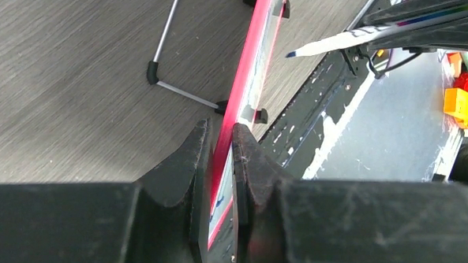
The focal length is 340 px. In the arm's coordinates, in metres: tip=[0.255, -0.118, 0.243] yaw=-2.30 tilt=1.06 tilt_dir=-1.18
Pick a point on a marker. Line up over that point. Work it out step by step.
Marker: at (357, 37)
Going straight down, the gripper lands at: (78, 112)
Error right in the image ≈ 0.109 m
Error up in the image ≈ 0.052 m
Image right, in the arm's axes = (cos(yaw), sin(yaw)) = (cos(-2.30), sin(-2.30)) = (-0.666, -0.746)
Image up, in the arm's axes = (-sin(yaw), cos(yaw)) = (0.746, -0.666)
Move = error right × image right + error up × image up = 0.109 × (-0.666, -0.746) + 0.052 × (0.746, -0.666) = (-0.034, -0.116) m
Target = tip + move = (0.255, -0.118) + (-0.034, -0.116) = (0.221, -0.234) m
Distance to move = √((-0.034)² + (-0.116)²) = 0.121 m
Lined up already (within 0.02 m)? 0.121 ≥ 0.02, so no
